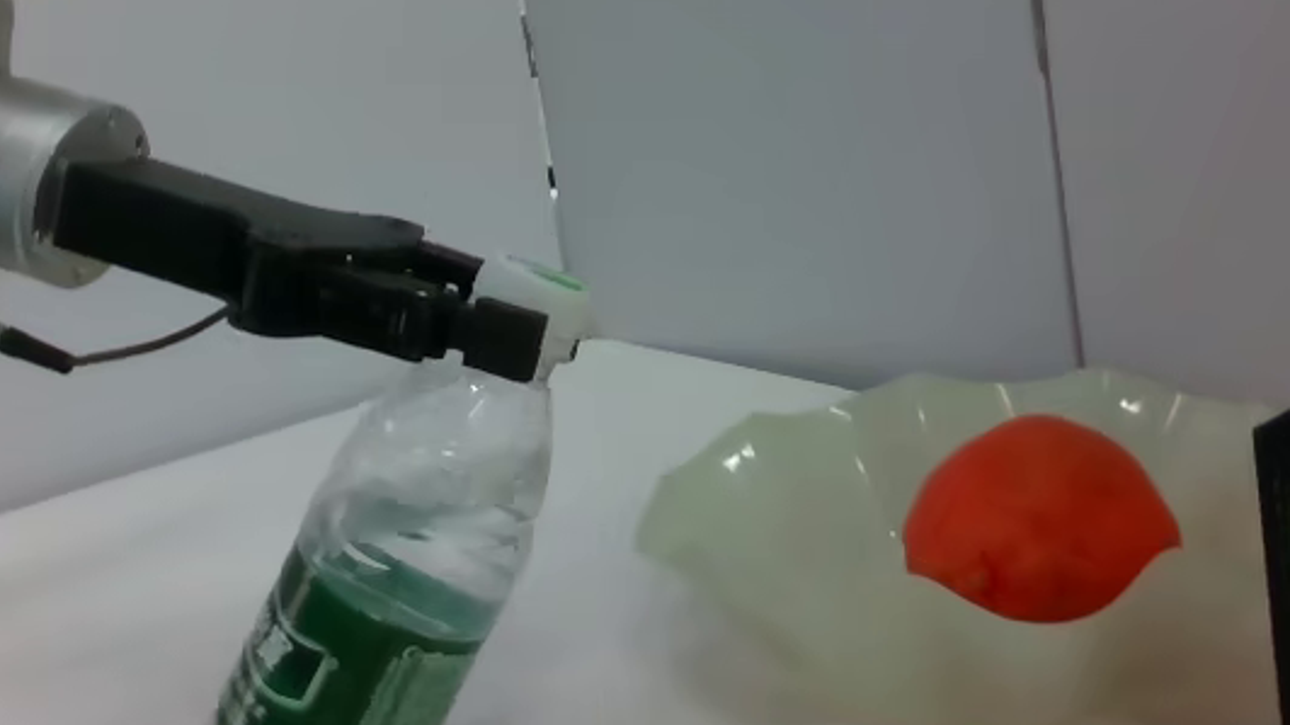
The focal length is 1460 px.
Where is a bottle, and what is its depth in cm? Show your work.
Position in the image: (408, 556)
Opposite edges: (317, 496), (510, 588)
Apparent span = √((510 − 317)² + (588 − 496)²) = 214 px
Actual span ≈ 5.5 cm
Depth = focal length × actual span / apparent span = 1460 × 5.5 / 214 = 37.5 cm
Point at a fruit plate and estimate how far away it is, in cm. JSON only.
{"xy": [782, 522], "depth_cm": 55.6}
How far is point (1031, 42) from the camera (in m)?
0.679
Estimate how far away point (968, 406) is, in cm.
58.2
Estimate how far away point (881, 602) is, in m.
0.417
